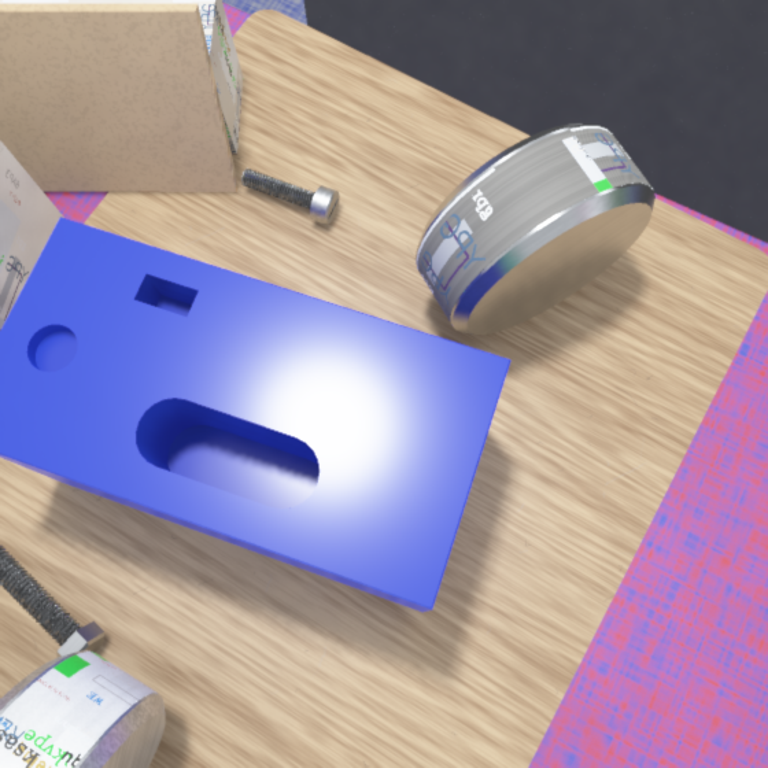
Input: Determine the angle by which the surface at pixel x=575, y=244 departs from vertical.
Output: 0 degrees
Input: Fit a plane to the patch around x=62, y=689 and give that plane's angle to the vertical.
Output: 33 degrees
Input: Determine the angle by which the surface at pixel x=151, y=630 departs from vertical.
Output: 90 degrees
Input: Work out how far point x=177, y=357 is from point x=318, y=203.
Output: 11.7 centimeters
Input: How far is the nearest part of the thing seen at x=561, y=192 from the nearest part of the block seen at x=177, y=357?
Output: 2.2 centimeters
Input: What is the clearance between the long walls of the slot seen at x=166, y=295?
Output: 1.0 centimeters
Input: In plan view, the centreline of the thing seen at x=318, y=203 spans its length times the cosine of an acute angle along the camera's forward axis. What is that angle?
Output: 65 degrees
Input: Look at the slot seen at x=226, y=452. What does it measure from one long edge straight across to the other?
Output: 2.2 centimeters
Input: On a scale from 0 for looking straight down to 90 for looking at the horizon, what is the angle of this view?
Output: 17 degrees
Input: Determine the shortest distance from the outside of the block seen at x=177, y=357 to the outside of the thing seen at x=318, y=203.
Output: 6.1 centimeters
